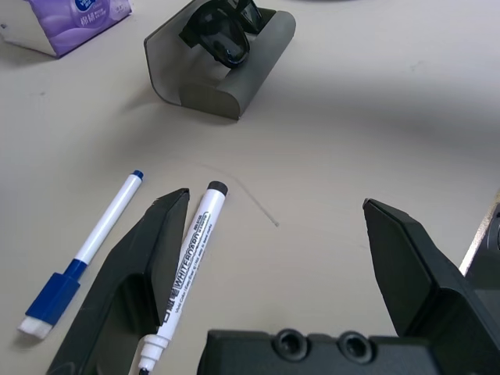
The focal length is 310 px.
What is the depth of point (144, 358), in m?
0.163
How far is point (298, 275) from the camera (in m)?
0.191
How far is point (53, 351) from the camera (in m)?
0.171
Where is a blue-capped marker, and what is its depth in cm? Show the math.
Position in the image: (94, 238)
Edges: (29, 333), (143, 174)
Apparent span = √((143 - 29)² + (333 - 174)²) = 196 px
True span ≈ 12.0 cm
Depth = focal length · true span / apparent span = 310 · 12.0 / 196 = 19.0 cm
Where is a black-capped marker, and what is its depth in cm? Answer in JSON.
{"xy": [187, 273], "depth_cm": 18.5}
